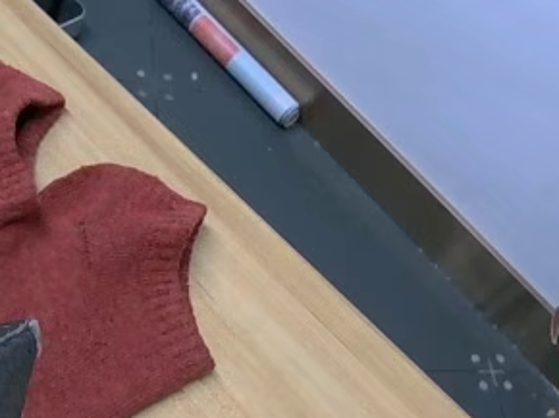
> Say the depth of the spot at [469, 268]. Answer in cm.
125.0 centimetres.
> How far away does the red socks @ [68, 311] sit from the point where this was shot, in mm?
261 millimetres.
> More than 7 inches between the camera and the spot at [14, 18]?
Yes.
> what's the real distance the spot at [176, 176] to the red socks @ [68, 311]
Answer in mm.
75 millimetres.
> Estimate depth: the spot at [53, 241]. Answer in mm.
277 millimetres.
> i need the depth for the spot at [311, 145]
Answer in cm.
133.4 centimetres.
